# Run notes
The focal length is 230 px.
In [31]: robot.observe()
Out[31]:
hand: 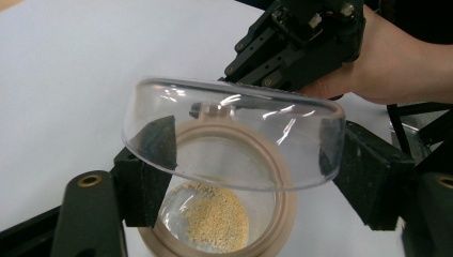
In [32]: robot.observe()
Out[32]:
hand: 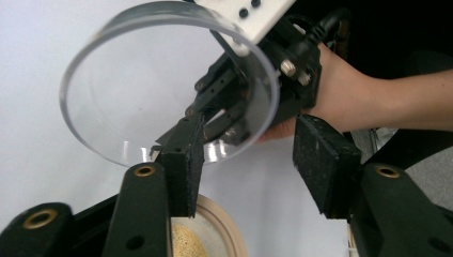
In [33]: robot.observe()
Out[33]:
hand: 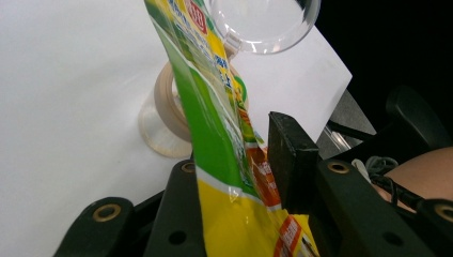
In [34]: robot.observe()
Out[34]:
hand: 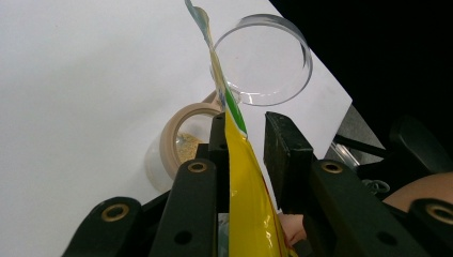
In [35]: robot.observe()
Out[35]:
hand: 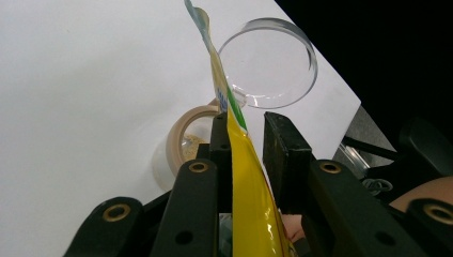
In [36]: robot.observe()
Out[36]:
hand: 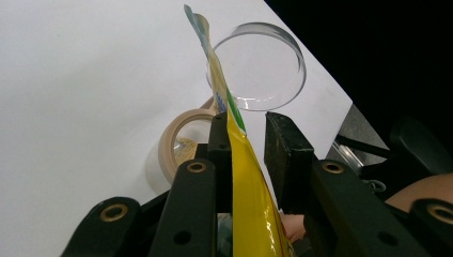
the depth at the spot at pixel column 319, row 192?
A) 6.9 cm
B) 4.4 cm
A)
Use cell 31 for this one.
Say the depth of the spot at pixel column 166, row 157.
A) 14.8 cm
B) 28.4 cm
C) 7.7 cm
C)
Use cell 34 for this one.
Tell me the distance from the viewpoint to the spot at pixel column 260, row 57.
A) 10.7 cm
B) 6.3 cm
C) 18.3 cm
C)
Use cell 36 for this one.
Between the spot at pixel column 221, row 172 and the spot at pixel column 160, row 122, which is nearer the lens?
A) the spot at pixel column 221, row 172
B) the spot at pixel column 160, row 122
A)
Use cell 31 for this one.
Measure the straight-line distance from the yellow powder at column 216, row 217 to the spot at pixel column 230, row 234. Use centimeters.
1.7 cm
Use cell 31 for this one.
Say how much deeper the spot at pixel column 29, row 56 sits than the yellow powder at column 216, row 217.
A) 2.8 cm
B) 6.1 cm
B)
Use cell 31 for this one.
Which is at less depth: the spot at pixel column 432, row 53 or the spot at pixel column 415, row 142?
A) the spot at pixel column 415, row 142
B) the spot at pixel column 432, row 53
B)
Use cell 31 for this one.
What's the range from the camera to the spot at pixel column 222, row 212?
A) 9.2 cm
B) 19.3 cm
B)
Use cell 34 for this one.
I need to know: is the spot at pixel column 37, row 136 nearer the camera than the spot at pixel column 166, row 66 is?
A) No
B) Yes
B)
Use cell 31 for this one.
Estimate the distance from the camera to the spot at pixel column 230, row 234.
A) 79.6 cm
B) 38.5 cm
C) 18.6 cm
C)
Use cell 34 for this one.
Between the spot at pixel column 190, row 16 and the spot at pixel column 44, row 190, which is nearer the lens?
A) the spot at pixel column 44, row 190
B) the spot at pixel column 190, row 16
A)
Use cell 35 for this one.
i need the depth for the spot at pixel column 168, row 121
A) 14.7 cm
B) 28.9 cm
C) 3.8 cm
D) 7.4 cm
B)
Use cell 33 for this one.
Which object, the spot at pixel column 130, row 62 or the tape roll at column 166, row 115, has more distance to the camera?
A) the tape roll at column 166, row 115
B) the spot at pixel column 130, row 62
B)
